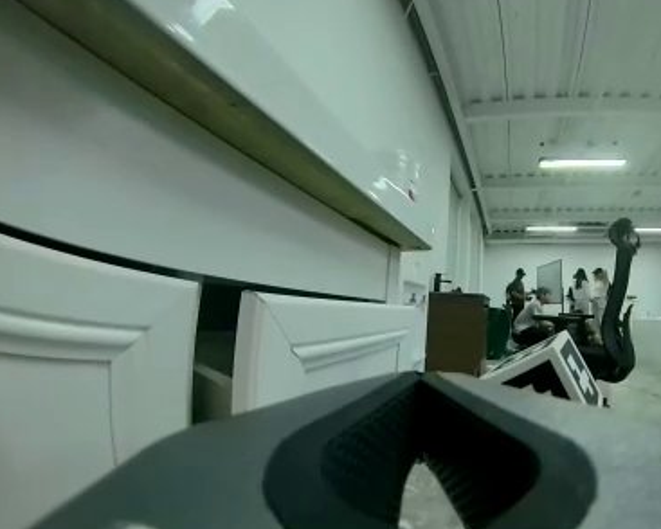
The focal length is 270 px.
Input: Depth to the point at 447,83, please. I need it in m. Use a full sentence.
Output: The distance between the camera and the point at 447,83 comes out to 2.02 m.
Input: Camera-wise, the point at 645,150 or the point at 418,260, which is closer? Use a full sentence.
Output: Of the point at 645,150 and the point at 418,260, the lower depth value goes to the point at 418,260.
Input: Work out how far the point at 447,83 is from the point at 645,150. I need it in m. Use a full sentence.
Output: Between the point at 447,83 and the point at 645,150, the distance is 3.01 m.
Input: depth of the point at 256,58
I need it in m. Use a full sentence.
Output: The distance from the camera to the point at 256,58 is 0.14 m.
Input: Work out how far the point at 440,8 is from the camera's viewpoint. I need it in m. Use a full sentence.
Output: From the viewpoint of this photo, the point at 440,8 is 1.50 m away.
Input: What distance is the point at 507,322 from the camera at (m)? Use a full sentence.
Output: The distance between the lens and the point at 507,322 is 2.85 m.
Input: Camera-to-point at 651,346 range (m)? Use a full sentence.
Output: The camera depth at the point at 651,346 is 1.73 m.
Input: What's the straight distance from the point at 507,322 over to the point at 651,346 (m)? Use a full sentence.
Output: As the crow flies, the point at 507,322 to the point at 651,346 is 1.91 m.
